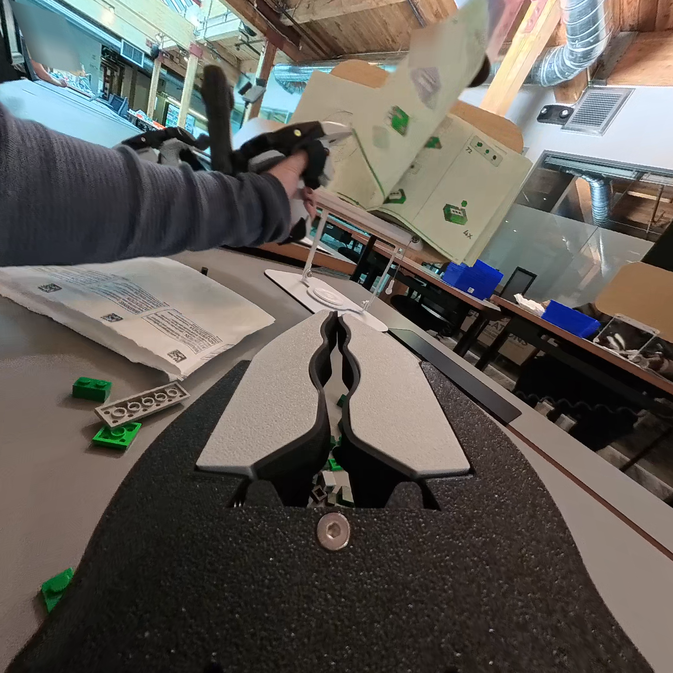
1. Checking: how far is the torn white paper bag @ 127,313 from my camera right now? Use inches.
8.7
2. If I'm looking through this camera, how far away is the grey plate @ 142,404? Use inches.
6.8
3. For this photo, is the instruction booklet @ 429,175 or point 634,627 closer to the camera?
point 634,627
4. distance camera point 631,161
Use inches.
108.7
